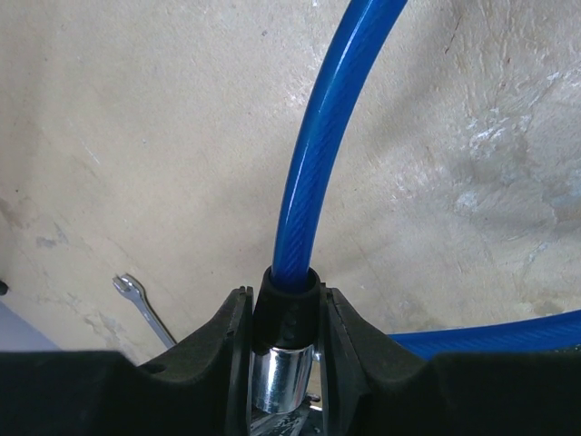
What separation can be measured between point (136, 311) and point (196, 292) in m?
0.115

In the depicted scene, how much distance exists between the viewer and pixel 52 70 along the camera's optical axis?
248 mm

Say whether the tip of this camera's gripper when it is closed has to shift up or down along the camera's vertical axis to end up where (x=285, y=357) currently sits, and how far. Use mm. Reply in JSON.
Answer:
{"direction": "down", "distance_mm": 19}

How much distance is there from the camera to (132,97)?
235 millimetres

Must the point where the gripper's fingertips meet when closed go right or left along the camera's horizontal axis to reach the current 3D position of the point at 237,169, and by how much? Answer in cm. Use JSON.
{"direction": "left", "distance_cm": 3.1}

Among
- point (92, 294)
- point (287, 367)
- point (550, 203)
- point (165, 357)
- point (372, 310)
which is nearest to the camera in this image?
point (165, 357)

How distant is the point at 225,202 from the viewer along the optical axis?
0.258m

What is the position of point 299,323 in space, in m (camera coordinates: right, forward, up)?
(0.003, 0.127, -0.034)

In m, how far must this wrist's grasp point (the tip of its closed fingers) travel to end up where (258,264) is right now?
0.139

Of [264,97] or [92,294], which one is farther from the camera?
[92,294]

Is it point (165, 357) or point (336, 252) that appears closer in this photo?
point (165, 357)

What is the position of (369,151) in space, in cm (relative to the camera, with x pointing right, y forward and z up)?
(3.9, 19.4, 3.3)

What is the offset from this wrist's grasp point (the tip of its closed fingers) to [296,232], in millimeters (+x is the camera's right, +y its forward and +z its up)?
(2, -29, 24)

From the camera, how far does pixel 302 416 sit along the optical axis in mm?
193

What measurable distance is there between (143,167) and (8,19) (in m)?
0.114

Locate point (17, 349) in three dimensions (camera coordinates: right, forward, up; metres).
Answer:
(-0.421, 0.603, -0.203)

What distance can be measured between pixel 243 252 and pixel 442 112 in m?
0.166

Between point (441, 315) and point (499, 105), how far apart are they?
0.136 m

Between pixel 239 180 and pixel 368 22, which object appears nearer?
pixel 368 22

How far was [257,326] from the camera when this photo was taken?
13.4 centimetres

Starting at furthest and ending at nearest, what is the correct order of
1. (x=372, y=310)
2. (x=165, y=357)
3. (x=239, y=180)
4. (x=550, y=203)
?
(x=372, y=310) > (x=239, y=180) > (x=550, y=203) > (x=165, y=357)

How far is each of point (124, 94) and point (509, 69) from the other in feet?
0.666

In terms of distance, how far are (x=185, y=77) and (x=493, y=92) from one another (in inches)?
5.88

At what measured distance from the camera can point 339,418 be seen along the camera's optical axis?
8.6cm

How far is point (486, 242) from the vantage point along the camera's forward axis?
0.652ft

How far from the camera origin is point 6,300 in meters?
0.579

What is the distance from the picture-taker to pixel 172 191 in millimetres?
273
